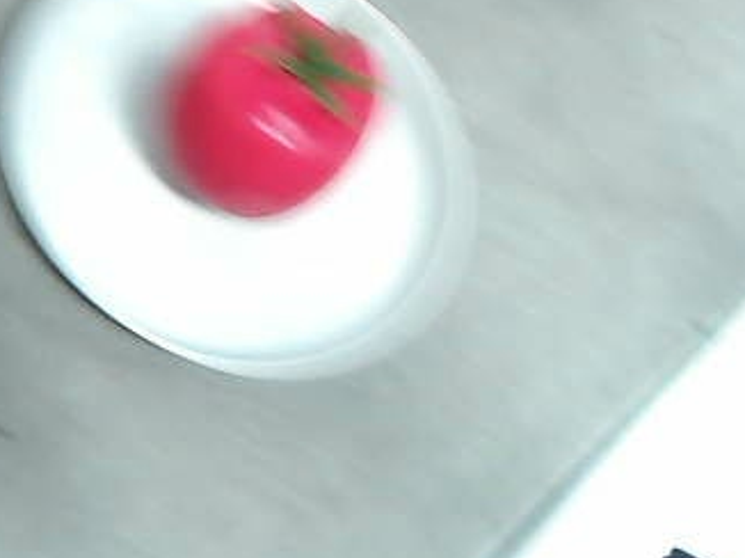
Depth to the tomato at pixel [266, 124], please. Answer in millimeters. 367 millimeters
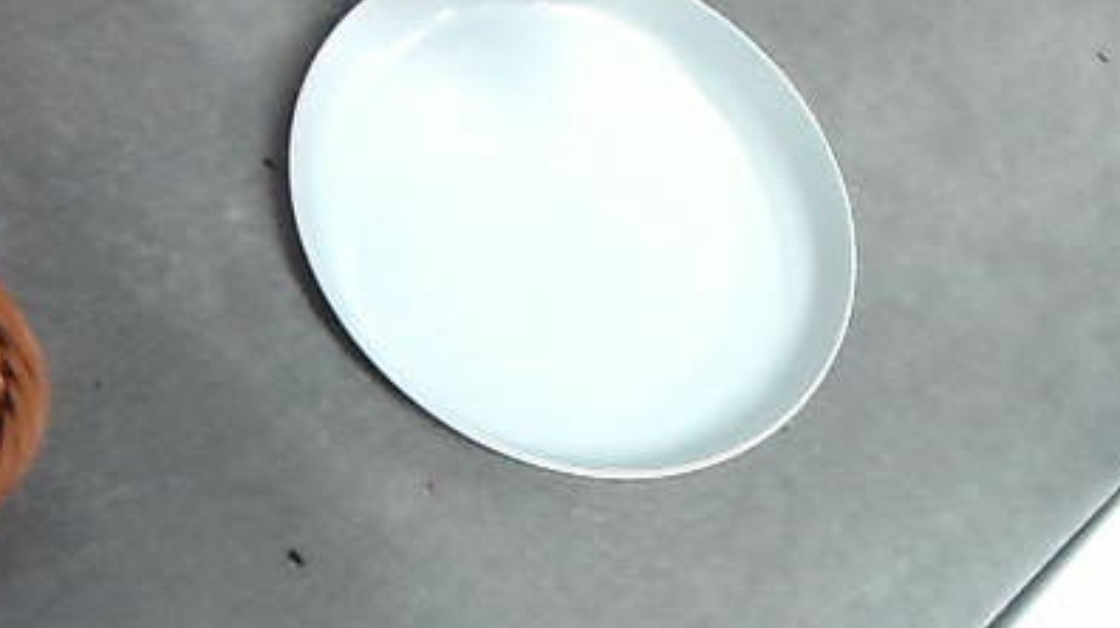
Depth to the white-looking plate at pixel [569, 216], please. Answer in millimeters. 422 millimeters
